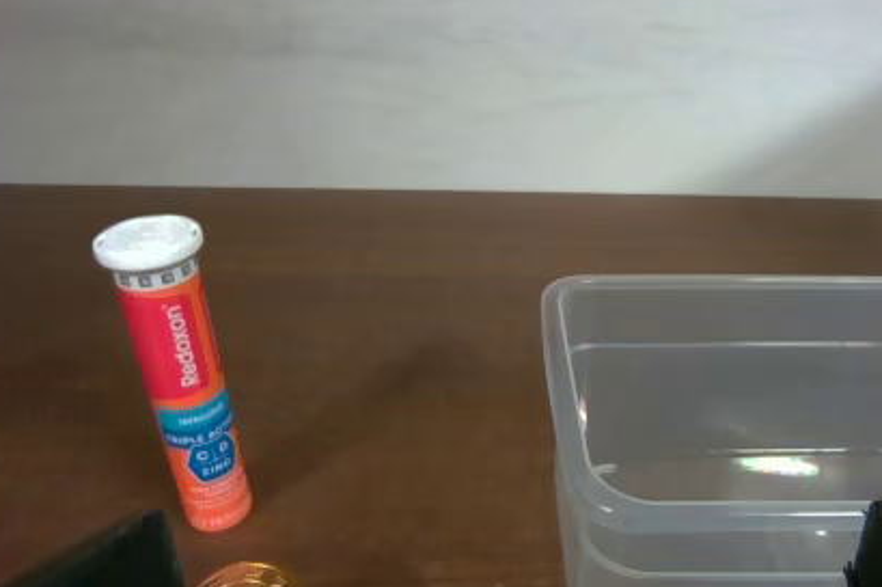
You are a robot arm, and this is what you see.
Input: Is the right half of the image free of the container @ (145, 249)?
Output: Yes.
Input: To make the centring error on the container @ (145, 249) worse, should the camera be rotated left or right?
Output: Right.
